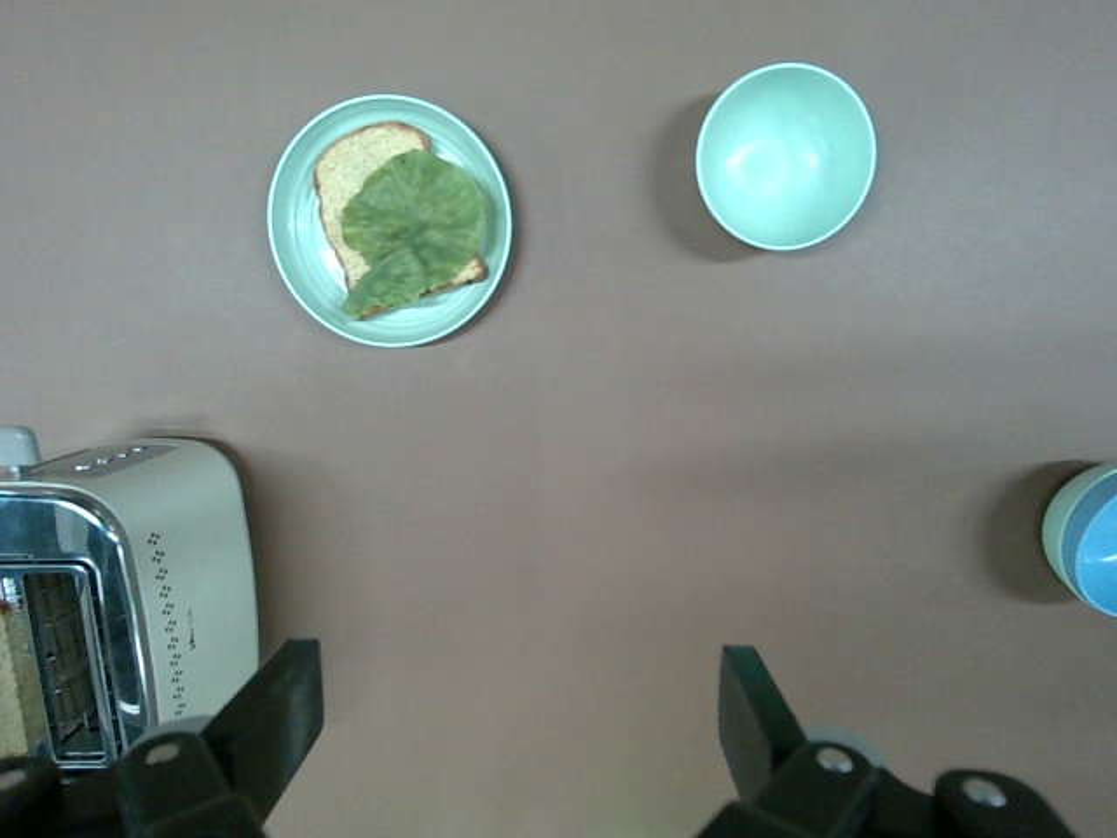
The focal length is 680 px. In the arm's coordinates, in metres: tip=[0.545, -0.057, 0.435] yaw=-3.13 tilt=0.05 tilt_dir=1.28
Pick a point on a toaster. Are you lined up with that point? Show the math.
Toaster: at (130, 638)
Where the gripper would land: (560, 427)
Offset right in the image ≈ -0.289 m
Offset up in the image ≈ -0.114 m
Image right, in the arm's axes = (cos(yaw), sin(yaw)) = (cos(-3.13), sin(-3.13)) = (-1.000, -0.012)
Image up, in the arm's axes = (-sin(yaw), cos(yaw)) = (0.012, -1.000)
Move = offset right · image right + offset up · image up = -0.289 · (-1.000, -0.012) + (-0.114) · (0.012, -1.000) = (0.288, 0.117) m
New position = tip + move = (0.545, -0.057) + (0.288, 0.117) = (0.833, 0.060) m
Length of the move = √(0.288² + 0.117²) = 0.311 m
Lined up (within 0.02 m)? 0.311 ≥ 0.02, so no
